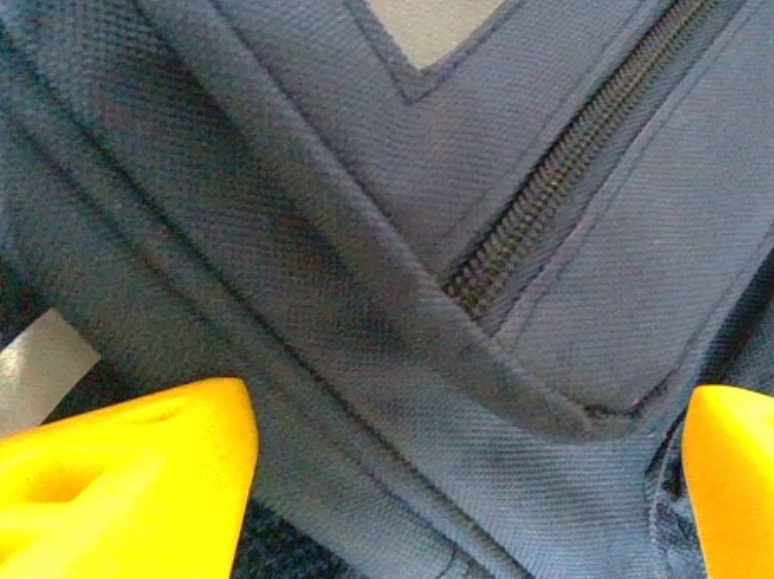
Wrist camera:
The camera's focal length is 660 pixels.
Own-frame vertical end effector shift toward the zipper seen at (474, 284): up
